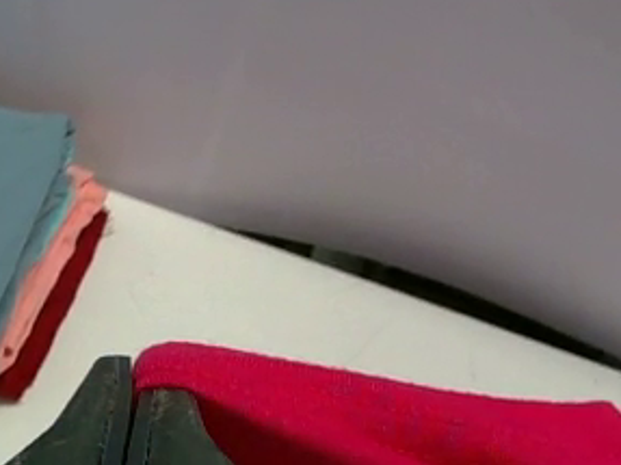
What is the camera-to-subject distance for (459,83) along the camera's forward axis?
0.725m

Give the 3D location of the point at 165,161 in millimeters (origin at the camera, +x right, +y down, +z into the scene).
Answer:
(-142, -69, 825)

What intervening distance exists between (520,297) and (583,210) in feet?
0.416

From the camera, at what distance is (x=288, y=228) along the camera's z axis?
0.871 m

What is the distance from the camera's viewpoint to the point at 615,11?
0.661m

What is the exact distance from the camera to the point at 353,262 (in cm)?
89.2

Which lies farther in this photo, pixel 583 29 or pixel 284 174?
pixel 284 174

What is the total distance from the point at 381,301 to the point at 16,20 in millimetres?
431

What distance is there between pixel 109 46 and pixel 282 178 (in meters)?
0.206

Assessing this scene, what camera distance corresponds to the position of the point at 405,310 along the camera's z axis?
2.801 feet

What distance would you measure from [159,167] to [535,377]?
418 mm

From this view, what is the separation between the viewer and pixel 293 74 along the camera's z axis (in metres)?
0.740

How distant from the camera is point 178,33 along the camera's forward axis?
0.721 meters

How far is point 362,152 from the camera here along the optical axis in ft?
2.597

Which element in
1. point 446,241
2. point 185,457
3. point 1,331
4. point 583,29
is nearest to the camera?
point 185,457

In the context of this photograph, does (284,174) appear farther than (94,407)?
Yes

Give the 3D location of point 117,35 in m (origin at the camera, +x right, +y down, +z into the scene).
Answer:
(-0.166, -0.169, 0.726)

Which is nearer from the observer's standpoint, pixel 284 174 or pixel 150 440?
pixel 150 440

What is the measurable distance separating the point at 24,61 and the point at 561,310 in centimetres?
57.1

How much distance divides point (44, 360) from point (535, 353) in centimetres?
47.9

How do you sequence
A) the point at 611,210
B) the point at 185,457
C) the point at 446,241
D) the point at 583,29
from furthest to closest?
the point at 446,241 → the point at 611,210 → the point at 583,29 → the point at 185,457

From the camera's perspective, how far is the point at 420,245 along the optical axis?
2.822 feet

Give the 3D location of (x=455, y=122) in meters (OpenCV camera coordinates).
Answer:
(0.119, -0.092, 0.753)
